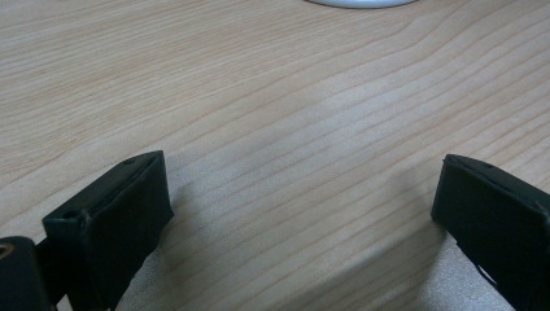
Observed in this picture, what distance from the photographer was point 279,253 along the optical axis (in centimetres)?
9.3

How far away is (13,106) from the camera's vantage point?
0.115 m

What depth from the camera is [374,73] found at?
12.3 cm

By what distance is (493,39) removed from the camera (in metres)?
0.133

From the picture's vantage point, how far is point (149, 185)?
0.075 metres

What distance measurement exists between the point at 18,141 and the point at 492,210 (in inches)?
6.22

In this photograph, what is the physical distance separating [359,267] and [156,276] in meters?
0.063

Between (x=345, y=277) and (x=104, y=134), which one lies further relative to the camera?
(x=104, y=134)

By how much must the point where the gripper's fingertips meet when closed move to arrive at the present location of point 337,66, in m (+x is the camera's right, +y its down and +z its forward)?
(0.018, -0.047, 0.011)

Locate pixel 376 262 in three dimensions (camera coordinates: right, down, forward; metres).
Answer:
(0.033, 0.035, 0.092)

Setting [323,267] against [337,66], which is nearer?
[323,267]

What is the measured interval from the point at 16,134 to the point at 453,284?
16.7cm

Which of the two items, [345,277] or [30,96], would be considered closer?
[345,277]

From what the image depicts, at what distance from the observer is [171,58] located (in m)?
0.126

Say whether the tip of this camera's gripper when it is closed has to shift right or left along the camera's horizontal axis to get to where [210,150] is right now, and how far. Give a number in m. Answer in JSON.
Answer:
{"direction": "left", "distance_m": 0.034}

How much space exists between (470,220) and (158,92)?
0.118 m

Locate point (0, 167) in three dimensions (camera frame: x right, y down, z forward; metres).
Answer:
(-0.102, 0.004, 0.104)

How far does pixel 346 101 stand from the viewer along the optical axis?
117 mm

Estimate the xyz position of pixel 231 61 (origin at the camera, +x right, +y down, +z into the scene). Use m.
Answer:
(-0.020, -0.042, 0.126)

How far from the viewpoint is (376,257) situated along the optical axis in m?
0.092

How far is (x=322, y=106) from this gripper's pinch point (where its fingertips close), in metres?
0.029

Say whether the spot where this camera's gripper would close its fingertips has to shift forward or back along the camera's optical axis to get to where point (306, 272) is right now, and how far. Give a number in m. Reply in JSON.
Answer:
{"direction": "back", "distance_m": 0.023}

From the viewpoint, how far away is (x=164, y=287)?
0.087 metres

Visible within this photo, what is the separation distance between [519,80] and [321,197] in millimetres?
105

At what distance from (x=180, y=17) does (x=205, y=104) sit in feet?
0.179
